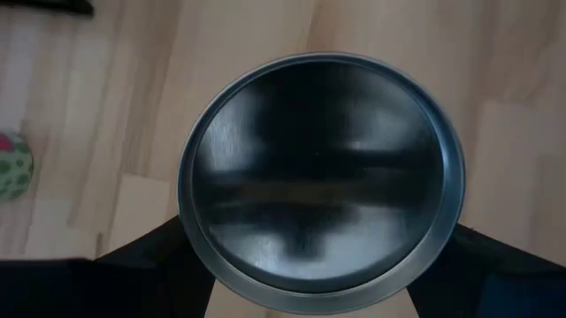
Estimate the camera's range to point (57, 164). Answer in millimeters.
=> 239 mm.
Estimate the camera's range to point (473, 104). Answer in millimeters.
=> 221 mm.
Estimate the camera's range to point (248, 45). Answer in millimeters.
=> 231 mm.
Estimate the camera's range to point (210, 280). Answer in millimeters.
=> 87 mm.
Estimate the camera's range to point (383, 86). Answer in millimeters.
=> 72 mm.
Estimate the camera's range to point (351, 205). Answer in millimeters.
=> 74 mm.
